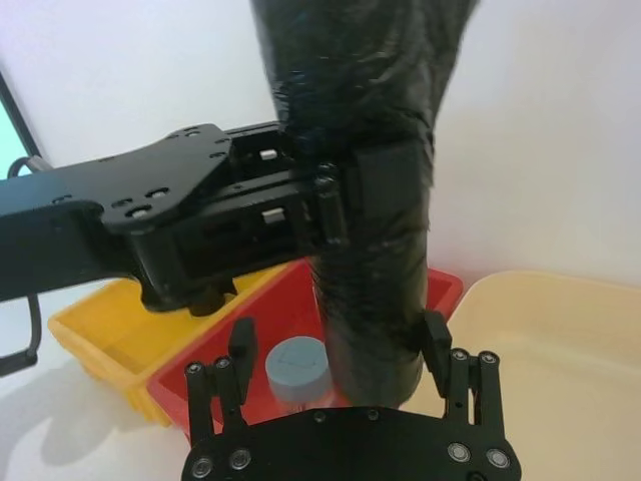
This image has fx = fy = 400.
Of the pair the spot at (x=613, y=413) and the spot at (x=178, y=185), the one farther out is the spot at (x=613, y=413).
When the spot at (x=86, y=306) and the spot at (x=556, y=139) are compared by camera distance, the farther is the spot at (x=86, y=306).
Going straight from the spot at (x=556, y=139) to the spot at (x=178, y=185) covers 12in.
